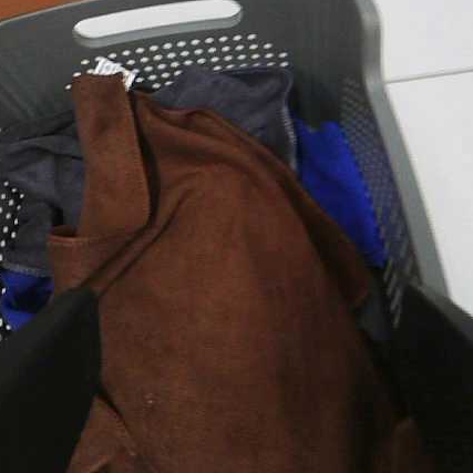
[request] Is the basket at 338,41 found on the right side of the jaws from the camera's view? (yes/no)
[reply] Yes.
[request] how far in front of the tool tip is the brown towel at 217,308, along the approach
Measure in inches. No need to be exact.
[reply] 7
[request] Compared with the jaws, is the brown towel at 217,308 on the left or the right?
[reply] left
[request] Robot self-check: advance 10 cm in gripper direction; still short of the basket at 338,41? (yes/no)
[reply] Yes.
